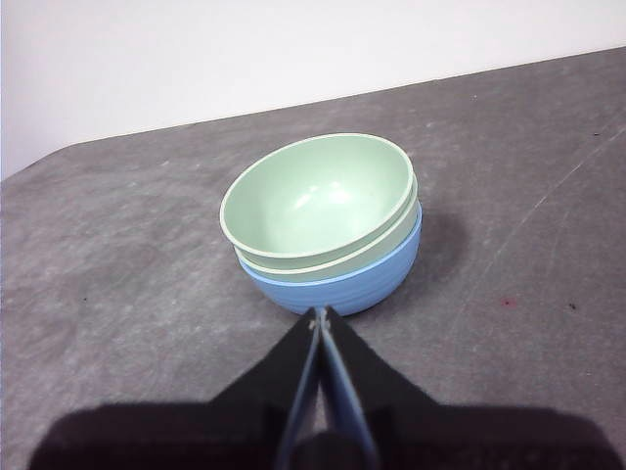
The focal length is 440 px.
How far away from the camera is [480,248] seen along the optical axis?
1.118ft

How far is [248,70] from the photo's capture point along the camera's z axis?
2.526 ft

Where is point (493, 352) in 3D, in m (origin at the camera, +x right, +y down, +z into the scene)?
(0.101, 0.070, 0.259)

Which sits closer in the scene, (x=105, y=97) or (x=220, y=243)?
(x=220, y=243)

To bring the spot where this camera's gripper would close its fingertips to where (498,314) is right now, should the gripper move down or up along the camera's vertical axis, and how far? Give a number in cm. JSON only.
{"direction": "down", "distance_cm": 2.6}

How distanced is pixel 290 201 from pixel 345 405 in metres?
0.304

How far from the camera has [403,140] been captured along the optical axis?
21.49 inches

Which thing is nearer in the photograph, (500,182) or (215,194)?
(500,182)

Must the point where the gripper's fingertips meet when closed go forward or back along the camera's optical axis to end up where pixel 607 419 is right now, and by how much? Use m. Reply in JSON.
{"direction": "forward", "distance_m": 0.078}

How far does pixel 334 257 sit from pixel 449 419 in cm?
20.4

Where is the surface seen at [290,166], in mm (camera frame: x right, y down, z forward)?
(-25, -54, 358)

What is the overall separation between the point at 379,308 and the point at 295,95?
1.835 ft

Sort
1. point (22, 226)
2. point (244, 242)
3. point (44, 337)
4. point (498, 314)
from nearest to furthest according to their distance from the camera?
point (498, 314) → point (244, 242) → point (44, 337) → point (22, 226)

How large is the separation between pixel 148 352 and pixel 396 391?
11.73 inches

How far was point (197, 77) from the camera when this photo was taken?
2.636ft

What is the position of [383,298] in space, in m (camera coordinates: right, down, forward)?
(0.043, 0.044, 0.299)

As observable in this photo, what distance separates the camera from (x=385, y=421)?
0.062m

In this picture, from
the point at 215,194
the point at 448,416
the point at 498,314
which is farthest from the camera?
the point at 215,194

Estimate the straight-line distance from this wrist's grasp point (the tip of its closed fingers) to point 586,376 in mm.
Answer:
179

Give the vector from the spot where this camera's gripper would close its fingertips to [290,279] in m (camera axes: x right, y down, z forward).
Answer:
(-0.018, 0.002, 0.134)

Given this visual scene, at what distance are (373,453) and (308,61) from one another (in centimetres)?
74.0

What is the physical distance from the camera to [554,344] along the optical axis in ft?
0.833

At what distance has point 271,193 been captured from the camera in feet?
1.193

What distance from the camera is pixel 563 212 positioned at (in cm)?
35.0

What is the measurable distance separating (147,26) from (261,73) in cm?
21.2

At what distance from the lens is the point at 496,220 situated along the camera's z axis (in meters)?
0.364

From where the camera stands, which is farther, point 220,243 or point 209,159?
point 209,159
